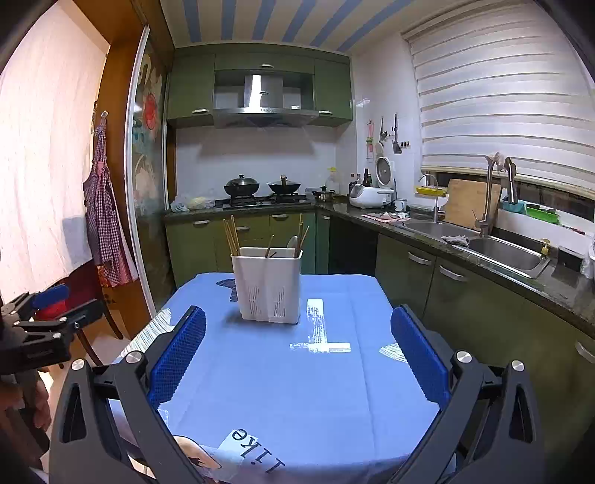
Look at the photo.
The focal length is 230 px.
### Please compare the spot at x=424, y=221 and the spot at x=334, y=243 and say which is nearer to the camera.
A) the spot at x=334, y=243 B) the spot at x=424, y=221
B)

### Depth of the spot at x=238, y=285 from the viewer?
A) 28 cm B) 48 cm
B)

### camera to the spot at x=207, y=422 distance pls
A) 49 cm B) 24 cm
B)

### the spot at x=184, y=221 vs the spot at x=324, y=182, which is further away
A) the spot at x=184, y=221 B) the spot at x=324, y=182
B)

